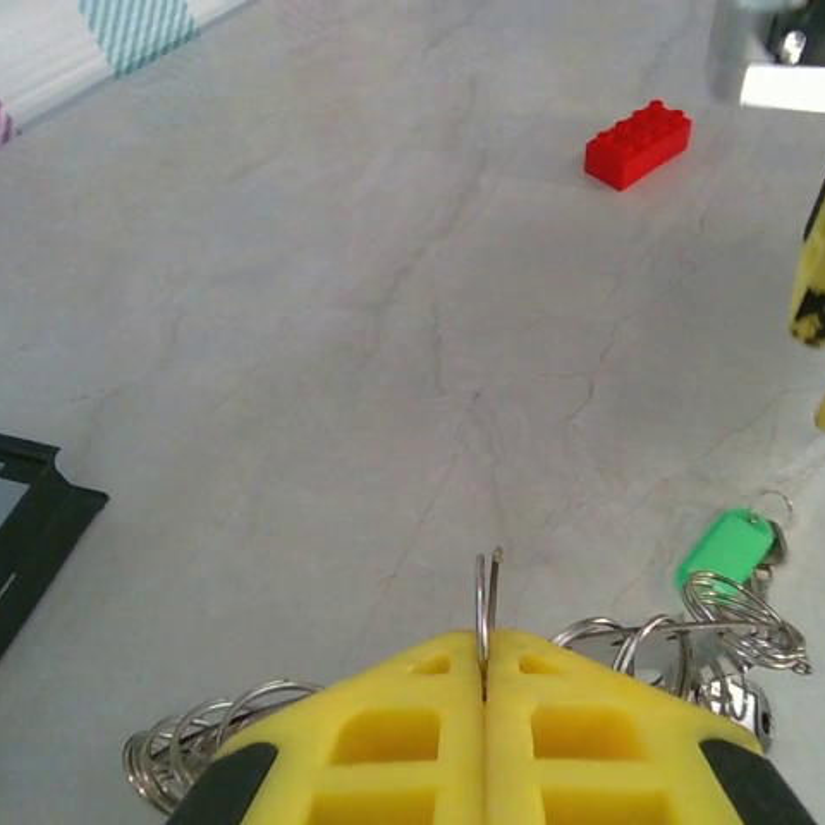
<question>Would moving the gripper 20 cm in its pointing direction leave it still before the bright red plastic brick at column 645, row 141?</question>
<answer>Yes.</answer>
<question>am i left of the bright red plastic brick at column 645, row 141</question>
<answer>Yes.</answer>
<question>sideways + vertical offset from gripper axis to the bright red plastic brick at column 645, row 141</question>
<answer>Right 9.8 cm and up 4.3 cm.</answer>
